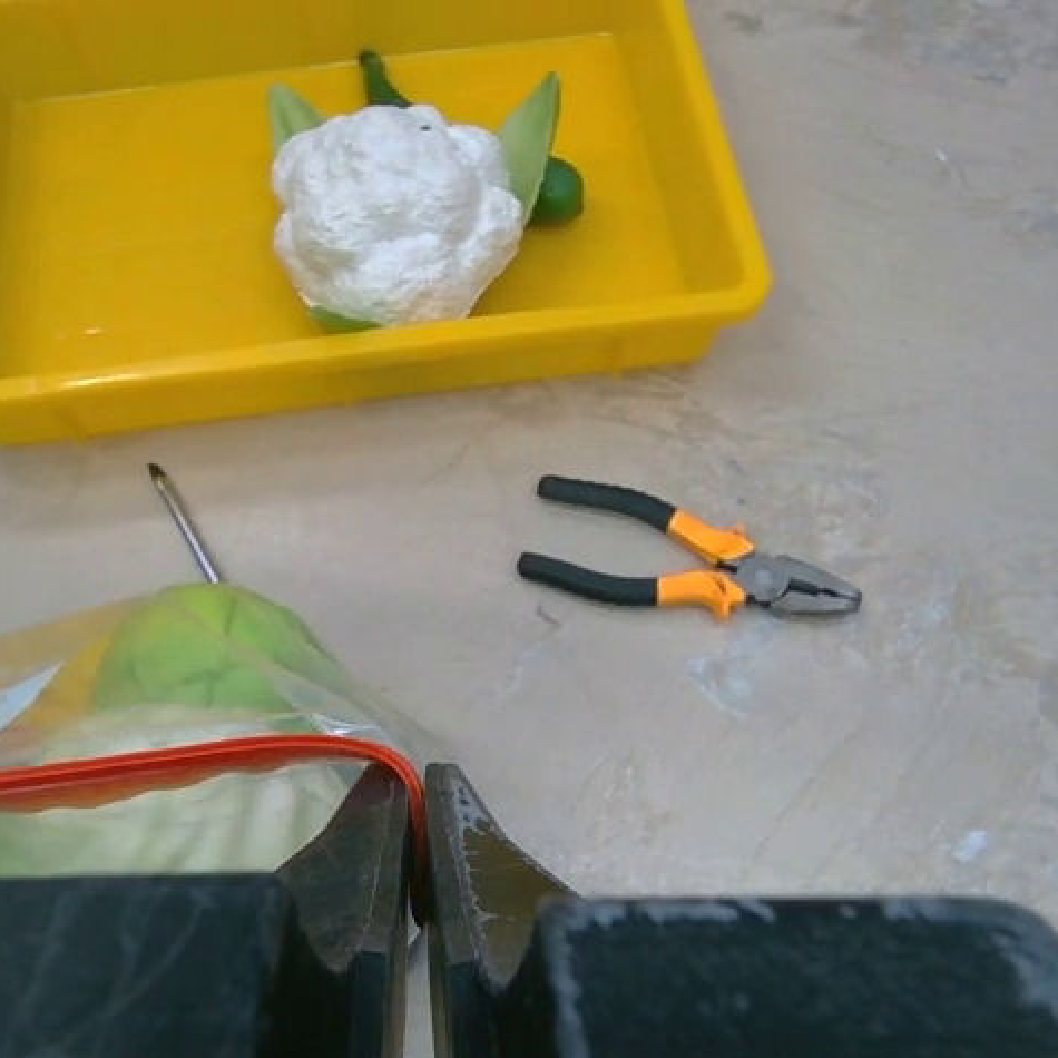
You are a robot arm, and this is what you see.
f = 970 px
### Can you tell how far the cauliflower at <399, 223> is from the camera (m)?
About 0.405 m.

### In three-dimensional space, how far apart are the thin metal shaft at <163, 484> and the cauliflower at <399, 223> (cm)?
Straight line: 15.7 cm.

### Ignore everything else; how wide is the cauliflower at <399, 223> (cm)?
That'd be about 10.7 cm.

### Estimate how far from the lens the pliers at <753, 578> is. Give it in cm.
Looks like 40.9 cm.

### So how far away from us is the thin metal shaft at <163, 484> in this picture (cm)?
It's about 44.2 cm away.

